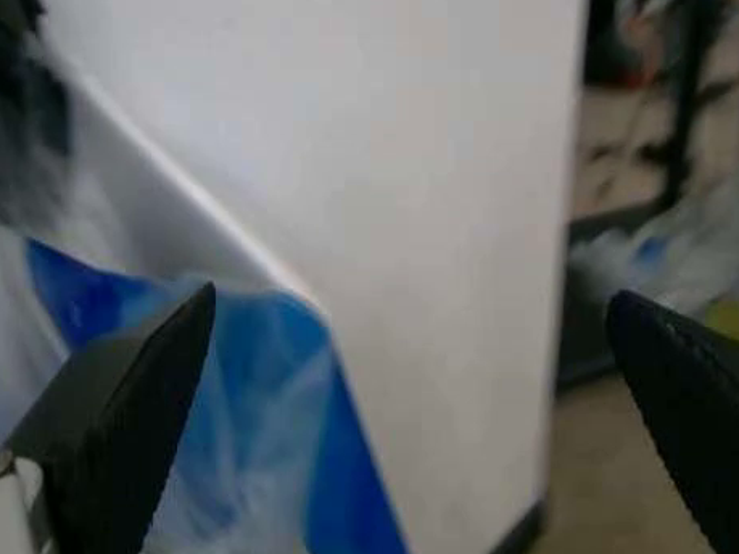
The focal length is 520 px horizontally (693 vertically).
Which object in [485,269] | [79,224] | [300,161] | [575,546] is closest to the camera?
[79,224]

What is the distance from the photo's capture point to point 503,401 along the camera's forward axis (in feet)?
1.815

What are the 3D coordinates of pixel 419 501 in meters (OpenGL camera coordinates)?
(0.048, -0.163, -0.499)

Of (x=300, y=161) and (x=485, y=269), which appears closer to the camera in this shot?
(x=300, y=161)

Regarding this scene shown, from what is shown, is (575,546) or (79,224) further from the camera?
(575,546)

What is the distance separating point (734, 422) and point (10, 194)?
257 mm

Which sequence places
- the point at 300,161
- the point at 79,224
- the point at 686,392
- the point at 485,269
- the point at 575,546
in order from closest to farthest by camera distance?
the point at 686,392 < the point at 79,224 < the point at 300,161 < the point at 485,269 < the point at 575,546

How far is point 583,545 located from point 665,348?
0.713 metres

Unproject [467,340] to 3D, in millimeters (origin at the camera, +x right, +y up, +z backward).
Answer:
(92, -45, -492)

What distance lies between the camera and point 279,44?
12.39 inches

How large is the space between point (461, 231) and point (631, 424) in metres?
0.584

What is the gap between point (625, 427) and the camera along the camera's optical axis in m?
0.856

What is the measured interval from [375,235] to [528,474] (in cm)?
36.7

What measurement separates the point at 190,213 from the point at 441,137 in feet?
0.701

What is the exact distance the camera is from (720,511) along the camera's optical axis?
0.298 ft

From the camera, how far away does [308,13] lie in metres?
0.323

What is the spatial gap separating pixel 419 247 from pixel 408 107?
0.085 metres

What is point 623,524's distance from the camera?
2.401 feet

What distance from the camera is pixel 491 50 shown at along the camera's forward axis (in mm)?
432

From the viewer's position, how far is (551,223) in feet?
1.778

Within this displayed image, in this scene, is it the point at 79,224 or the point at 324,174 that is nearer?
the point at 79,224

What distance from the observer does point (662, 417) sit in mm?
106

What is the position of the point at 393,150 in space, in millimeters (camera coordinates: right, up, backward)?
(17, 69, -388)
